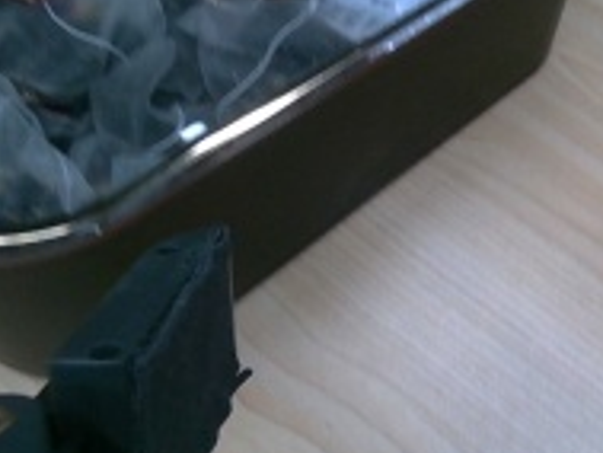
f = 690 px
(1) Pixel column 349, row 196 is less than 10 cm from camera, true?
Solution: no
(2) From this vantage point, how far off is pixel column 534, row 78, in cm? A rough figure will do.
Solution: 27 cm
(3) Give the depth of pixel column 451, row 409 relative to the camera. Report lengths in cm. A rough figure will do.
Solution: 19 cm
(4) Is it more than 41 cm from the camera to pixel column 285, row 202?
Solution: no
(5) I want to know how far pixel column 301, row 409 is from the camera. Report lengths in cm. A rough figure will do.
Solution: 19 cm
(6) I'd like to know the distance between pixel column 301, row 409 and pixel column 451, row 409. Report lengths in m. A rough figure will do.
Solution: 0.04 m
